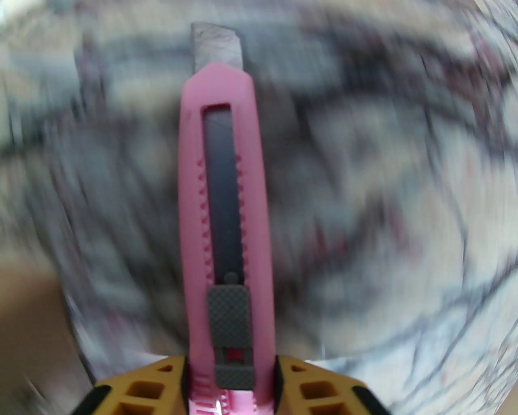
<question>Vertically, in the gripper's view, how far is the pink utility knife @ (x=225, y=182) from the jaws' center line? Give it in m. No need to be exact. Answer in a sentence.</question>
<answer>In the eye-in-hand camera, the up/down gap between the gripper's aim and the pink utility knife @ (x=225, y=182) is 0.06 m up.</answer>
<question>Camera-to-pink utility knife @ (x=225, y=182) range? Give it in m. No need to be exact. Answer in a sentence.</question>
<answer>The depth of the pink utility knife @ (x=225, y=182) is 0.08 m.</answer>
